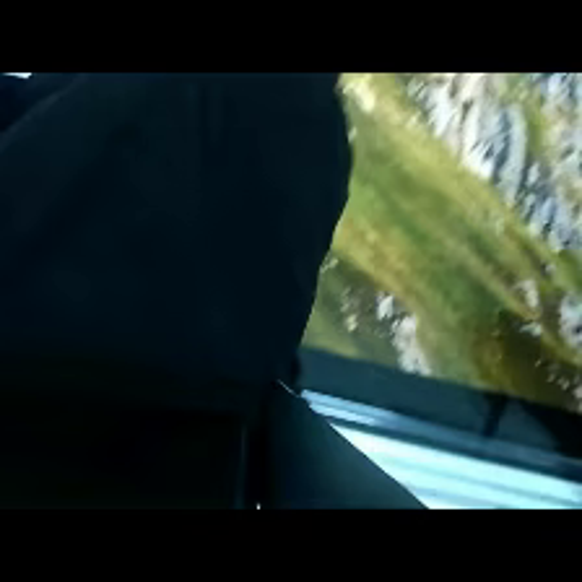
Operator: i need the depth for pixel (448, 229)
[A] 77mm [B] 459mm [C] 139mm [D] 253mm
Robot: [B]
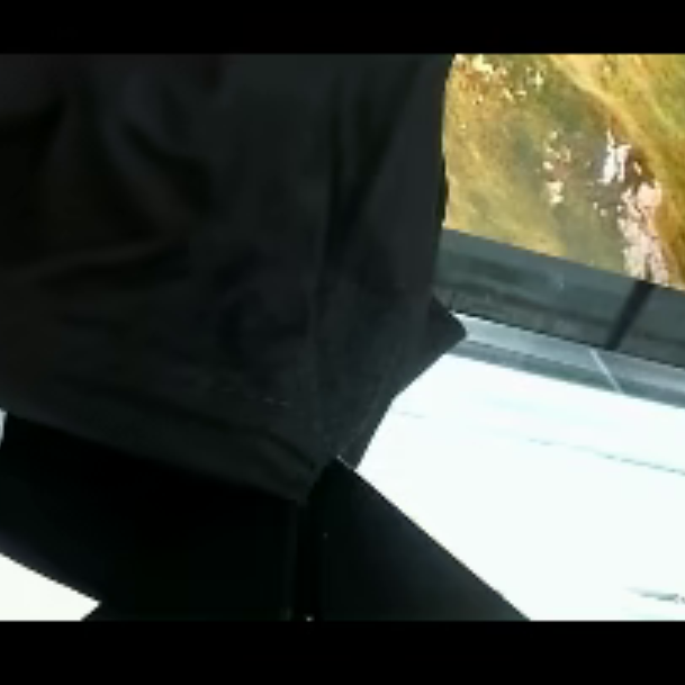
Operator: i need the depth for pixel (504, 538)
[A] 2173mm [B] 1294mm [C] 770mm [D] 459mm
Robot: [D]
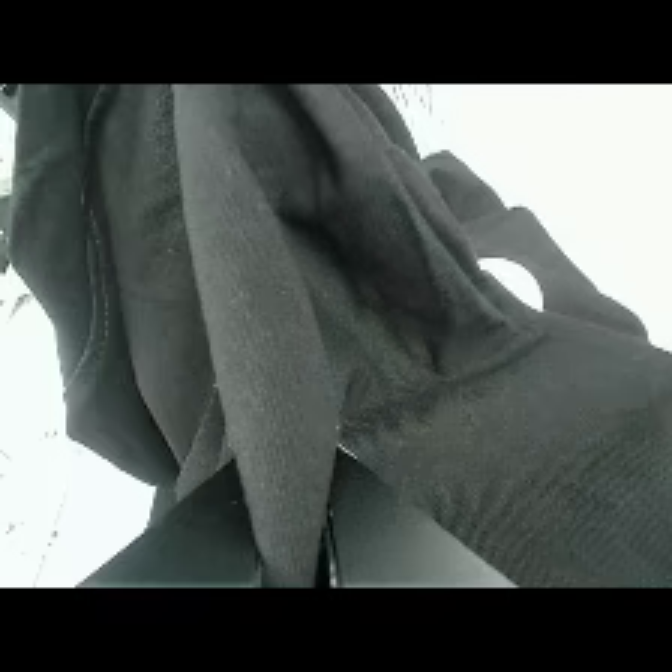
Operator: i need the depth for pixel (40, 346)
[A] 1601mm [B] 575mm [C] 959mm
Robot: [B]
